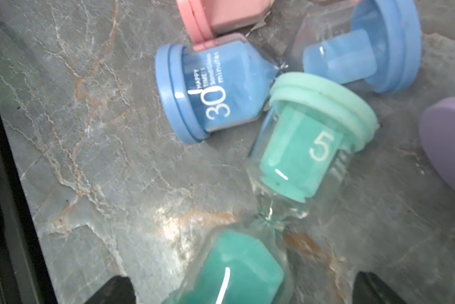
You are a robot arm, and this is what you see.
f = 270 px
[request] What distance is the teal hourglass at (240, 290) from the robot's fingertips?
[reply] 0.1 inches
